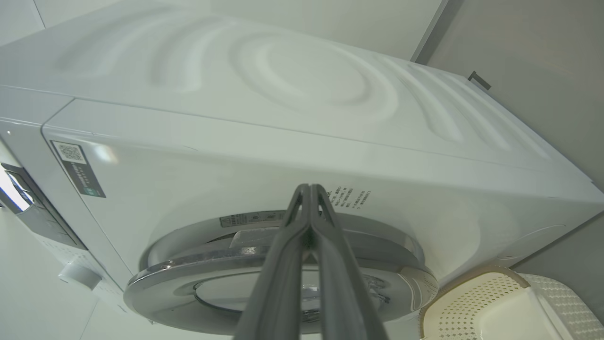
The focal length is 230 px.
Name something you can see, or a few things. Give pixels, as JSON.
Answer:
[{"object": "white washing machine", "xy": [283, 94]}]

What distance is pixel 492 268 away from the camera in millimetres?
352

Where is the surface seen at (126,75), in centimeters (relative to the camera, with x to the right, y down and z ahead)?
(-15.0, -9.6, 19.2)

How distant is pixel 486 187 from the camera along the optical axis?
22.3cm

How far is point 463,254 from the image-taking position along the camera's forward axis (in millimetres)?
331

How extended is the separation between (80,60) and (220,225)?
189 mm

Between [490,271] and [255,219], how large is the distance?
0.383 m

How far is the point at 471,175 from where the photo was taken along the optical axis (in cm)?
22.5

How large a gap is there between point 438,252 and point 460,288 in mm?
148

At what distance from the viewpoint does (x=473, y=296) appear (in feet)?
1.340

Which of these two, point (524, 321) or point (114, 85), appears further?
point (524, 321)

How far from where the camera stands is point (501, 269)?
1.125 ft

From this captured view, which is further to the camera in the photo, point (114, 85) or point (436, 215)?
point (436, 215)

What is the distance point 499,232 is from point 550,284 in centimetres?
14.8

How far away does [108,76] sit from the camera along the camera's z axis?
0.187 metres

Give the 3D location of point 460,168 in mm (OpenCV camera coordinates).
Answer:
(161, -20, 229)

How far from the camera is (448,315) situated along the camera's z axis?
0.461m
